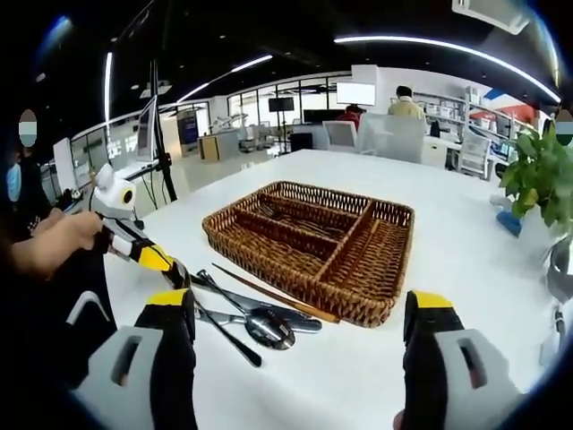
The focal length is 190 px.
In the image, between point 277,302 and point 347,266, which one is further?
point 347,266

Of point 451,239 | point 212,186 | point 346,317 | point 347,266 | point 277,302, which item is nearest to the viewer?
point 346,317

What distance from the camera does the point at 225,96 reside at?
205.52 inches

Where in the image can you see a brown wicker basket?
(395,269)

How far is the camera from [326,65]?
403.2 cm

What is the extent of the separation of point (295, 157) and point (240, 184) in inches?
17.10

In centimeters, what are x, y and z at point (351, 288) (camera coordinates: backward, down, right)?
(-23.9, 11.1, 7.6)

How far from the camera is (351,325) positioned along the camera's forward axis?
193 millimetres

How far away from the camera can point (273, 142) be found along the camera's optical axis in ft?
16.764

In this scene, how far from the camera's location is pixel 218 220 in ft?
1.219

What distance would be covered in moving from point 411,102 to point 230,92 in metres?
5.646

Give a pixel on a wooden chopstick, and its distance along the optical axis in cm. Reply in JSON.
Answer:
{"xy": [269, 292], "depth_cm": 24.6}

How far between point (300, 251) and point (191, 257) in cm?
21.1

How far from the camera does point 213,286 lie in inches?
10.05

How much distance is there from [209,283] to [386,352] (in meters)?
0.267

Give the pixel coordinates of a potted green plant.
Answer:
[538,179]

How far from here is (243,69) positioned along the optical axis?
404.0 cm

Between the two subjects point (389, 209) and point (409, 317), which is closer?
point (409, 317)

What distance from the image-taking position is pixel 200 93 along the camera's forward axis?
15.725 ft

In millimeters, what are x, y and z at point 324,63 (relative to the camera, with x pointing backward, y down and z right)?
(-3890, -3854, 747)
